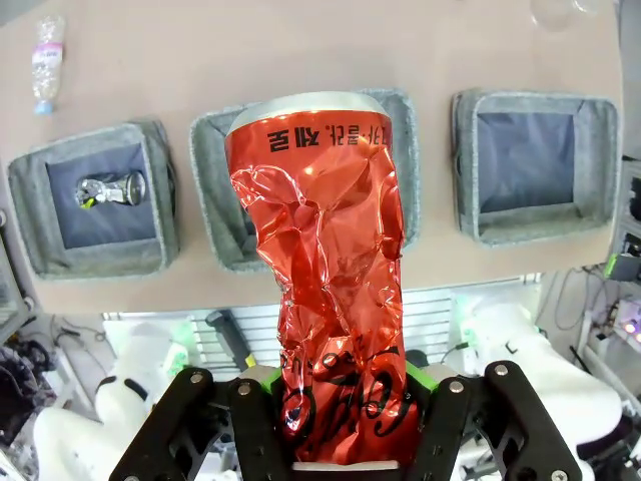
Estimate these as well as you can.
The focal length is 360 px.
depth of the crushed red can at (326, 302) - 9.1 cm.
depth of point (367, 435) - 9.3 cm.
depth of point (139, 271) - 50.8 cm.
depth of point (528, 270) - 59.7 cm.
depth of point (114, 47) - 44.2 cm.
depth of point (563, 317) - 167.7 cm.
